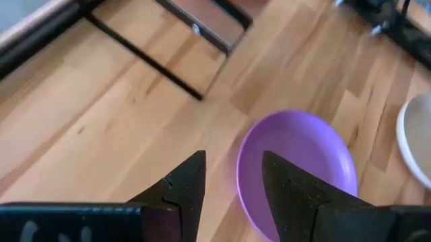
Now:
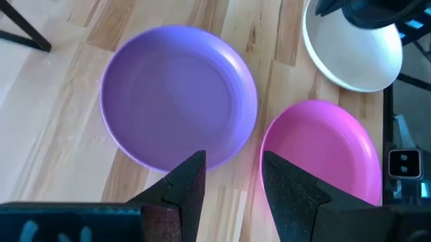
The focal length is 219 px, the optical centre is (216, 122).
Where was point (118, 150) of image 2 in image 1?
[232, 203]
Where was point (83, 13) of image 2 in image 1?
[232, 77]
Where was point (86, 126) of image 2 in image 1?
[212, 174]
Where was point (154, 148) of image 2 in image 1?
[261, 213]
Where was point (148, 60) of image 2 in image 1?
[273, 133]
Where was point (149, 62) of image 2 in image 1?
[273, 134]
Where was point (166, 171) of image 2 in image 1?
[270, 240]
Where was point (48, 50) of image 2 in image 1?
[200, 100]
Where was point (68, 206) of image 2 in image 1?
on the gripper
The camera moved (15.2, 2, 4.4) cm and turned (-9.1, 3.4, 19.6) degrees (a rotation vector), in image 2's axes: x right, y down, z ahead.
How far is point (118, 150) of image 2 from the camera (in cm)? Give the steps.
Match in image 1: (232, 203)
Lens distortion: small
Without the rotation = (232, 203) rotated by (9.1, -3.4, -19.6) degrees = (238, 158)
Disparity in x = 238 - 118 = 120 px
Pixels from centre = 238 - 216 = 22 px
Depth = (focal length × move right - pixels from centre × move ahead) / disparity = (219 × 15.2 - 22 × 4.4) / 120 = (3328.8 - 96.8) / 120 = 3232 / 120 = 26.9 cm
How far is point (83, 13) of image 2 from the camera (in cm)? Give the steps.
Match in image 1: (232, 77)
Lens distortion: small
Without the rotation = (232, 77) rotated by (9.1, -3.4, -19.6) degrees = (197, 39)
Disparity in x = 197 - 83 = 114 px
Pixels from centre = 197 - 216 = -19 px
Depth = (focal length × move right - pixels from centre × move ahead) / disparity = (219 × 15.2 - (-19) × 4.4) / 114 = (3328.8 - (-83.6)) / 114 = 3412.4 / 114 = 29.9 cm
